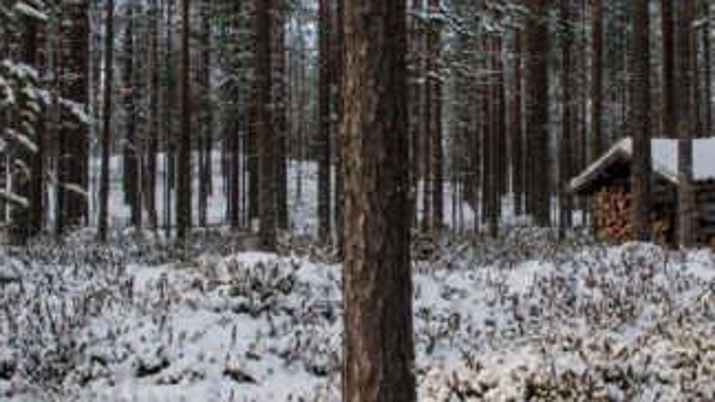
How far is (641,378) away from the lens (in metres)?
6.80

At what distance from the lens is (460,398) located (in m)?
6.65

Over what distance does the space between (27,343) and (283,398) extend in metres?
2.53

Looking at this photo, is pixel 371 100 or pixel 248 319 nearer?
pixel 371 100

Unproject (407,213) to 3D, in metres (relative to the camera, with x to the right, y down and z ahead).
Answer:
(0.34, 0.08, 5.26)

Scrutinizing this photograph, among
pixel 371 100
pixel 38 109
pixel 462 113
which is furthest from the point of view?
pixel 462 113

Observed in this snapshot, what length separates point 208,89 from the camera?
116ft

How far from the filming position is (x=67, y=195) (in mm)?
31180

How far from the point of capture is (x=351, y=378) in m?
5.30

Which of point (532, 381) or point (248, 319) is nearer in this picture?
point (532, 381)

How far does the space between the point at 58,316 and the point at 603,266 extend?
7.19 m

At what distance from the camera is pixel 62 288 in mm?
9153

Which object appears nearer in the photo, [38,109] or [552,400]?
[552,400]

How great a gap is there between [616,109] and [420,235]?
3086 centimetres

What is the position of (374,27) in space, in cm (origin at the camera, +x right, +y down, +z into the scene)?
(12, -115, 522)

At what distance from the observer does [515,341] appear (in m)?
7.85

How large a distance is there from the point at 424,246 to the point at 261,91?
409 cm

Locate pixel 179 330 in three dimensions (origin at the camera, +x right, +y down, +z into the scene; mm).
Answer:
(-1757, 1288, 7918)

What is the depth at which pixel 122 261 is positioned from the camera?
1096cm

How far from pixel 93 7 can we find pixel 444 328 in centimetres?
2600

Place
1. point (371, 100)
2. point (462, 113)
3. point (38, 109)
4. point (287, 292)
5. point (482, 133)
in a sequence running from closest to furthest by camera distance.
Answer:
point (371, 100) → point (38, 109) → point (287, 292) → point (482, 133) → point (462, 113)

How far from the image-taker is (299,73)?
56568 millimetres

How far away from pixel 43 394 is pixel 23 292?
252cm
